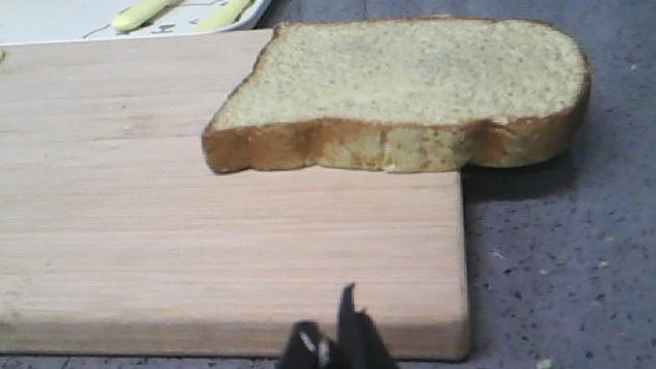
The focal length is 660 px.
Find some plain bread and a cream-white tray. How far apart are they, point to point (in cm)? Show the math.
Plain bread: at (401, 90), depth ≈ 26.0 cm
Cream-white tray: at (73, 3), depth ≈ 54.0 cm
Offset across the image ≈ 25.9 cm
Depth offset = 54.0 - 26.0 = 28.0 cm
Distance = √(offset across the image² + depth offset²) = √(25.9² + 28.0²) = 38.1 cm
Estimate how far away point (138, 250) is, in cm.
22.1
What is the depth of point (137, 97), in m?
0.33
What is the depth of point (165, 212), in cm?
23.9
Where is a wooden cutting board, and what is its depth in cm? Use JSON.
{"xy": [99, 205], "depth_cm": 24.8}
